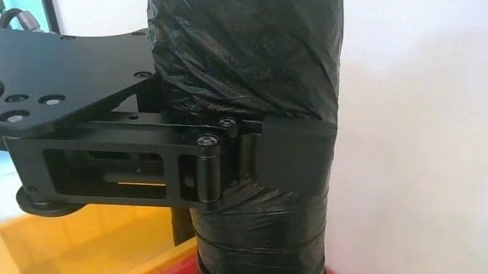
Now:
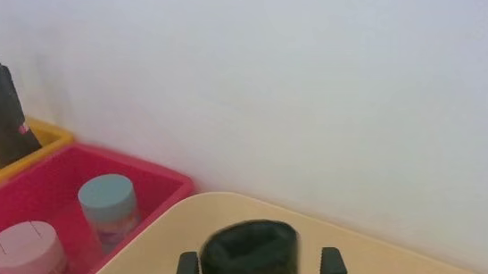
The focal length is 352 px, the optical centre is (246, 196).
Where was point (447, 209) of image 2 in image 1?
out of view
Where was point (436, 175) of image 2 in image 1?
out of view
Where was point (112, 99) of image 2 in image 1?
hidden
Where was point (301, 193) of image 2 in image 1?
out of view
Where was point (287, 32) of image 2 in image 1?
out of view
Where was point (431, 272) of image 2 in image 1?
out of view
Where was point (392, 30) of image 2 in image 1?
out of view
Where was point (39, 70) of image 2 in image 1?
hidden
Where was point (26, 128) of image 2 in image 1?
hidden
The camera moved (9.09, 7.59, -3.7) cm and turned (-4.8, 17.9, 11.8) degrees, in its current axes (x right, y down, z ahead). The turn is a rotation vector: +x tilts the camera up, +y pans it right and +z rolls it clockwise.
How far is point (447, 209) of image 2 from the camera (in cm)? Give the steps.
In image 1: out of view, so can't triangulate
Depth by eye ~ 26.0 cm
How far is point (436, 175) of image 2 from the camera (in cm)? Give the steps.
In image 1: out of view, so can't triangulate
Depth by eye ~ 24.9 cm
